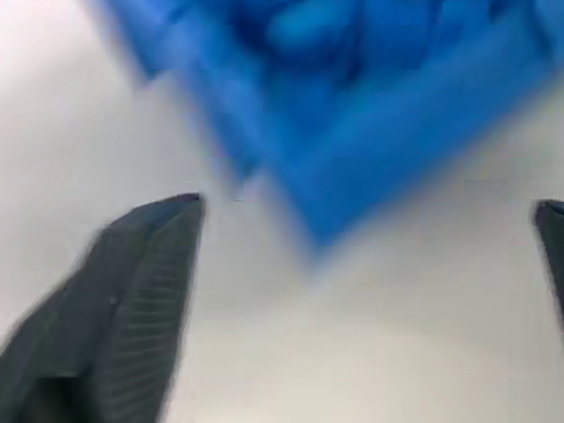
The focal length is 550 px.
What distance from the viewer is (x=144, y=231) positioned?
3.09 inches

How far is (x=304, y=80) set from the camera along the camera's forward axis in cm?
23.1

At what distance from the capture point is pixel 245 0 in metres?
0.240

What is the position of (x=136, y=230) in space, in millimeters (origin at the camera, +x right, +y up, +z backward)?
(-20, -3, -79)

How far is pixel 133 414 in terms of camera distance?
0.231ft

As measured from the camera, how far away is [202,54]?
0.146 meters

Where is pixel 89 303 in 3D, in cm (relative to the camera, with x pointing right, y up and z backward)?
(-2.2, -1.1, -6.7)

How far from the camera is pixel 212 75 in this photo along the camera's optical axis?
0.469 ft

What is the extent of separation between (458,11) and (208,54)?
0.312 ft

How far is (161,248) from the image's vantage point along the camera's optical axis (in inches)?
3.16

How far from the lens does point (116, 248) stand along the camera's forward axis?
0.075 meters

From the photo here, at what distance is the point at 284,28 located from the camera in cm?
23.5

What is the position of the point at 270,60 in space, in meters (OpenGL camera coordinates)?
(-0.005, 0.069, -0.245)
